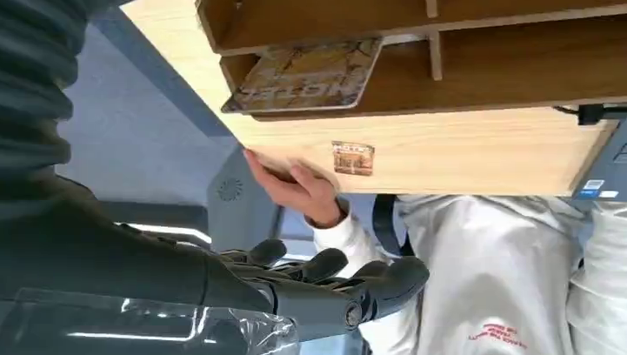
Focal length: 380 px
(1) What's the camera depth reading for the spot at <431, 203> (cm)? Roughly is fine. Write numbers in words.
Solution: Eighty-eight centimetres
(2) Report the depth value at the spot at <537, 246>. I need it in cm. Roughly is fine. Write numbers in words.
Solution: Seventy-eight centimetres
(3) I want to know how far the spot at <591, 331> is from the camera. I need it in cm. Roughly is fine. Write numbers in words.
Solution: Seventy-one centimetres
(4) Range to the spot at <520, 43> (cm)? Roughly is fine. Write numbers in words.
Solution: Sixteen centimetres
(5) Between the spot at <552, 11> and the spot at <537, 246>, how far is it (cm)? Roughly is fine. Write numbers in words.
Solution: Seventy-nine centimetres
(6) Tell me the distance from the viewpoint to the spot at <490, 12>. I need it in cm. Roughly is fine. Write numbers in words.
Solution: Thirteen centimetres
